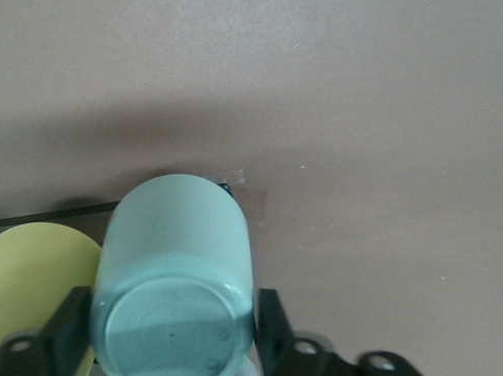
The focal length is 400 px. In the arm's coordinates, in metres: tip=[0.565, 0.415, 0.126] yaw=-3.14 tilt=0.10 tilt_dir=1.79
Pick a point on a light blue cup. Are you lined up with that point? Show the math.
Light blue cup: pixel (172, 322)
Going straight down, the gripper lands at: (177, 306)
Offset right in the image: about -0.001 m
Offset up in the image: about 0.014 m, ignoring height (the point only appears below the landing spot because of the viewpoint)
Image right, in the arm's axes = (cos(yaw), sin(yaw)) = (cos(-3.14), sin(-3.14)) = (-1.000, -0.002)
Image up, in the arm's axes = (-sin(yaw), cos(yaw)) = (0.002, -1.000)
Move = offset right * image right + offset up * image up = -0.001 * (-1.000, -0.002) + 0.014 * (0.002, -1.000) = (0.001, -0.014) m
New position = tip + move = (0.565, 0.415) + (0.001, -0.014) = (0.566, 0.401) m
Length of the move = sqrt(0.001^2 + (-0.014)^2) = 0.014 m
Lined up (within 0.02 m)? 0.014 < 0.02, so yes
